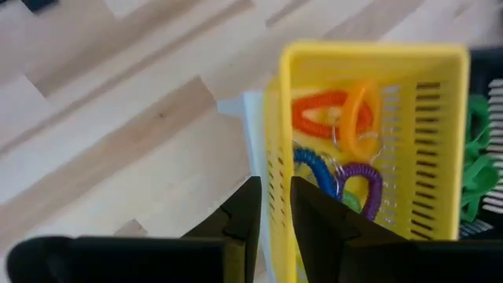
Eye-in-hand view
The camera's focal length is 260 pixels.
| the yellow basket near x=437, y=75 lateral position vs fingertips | right: 10 cm |
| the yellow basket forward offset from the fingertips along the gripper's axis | 7 cm |
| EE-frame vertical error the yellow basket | up: 4 cm |
